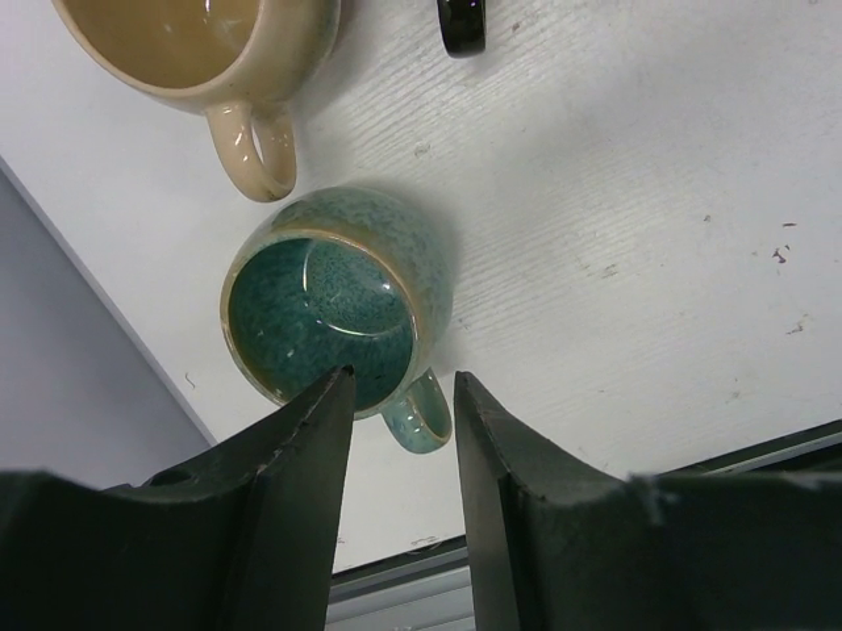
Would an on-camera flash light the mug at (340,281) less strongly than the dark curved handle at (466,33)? Yes.
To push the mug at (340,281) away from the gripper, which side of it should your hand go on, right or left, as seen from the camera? Right.
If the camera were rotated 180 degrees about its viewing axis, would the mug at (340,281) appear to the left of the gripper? No.
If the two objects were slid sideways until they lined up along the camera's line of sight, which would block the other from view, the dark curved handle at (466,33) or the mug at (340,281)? The dark curved handle.
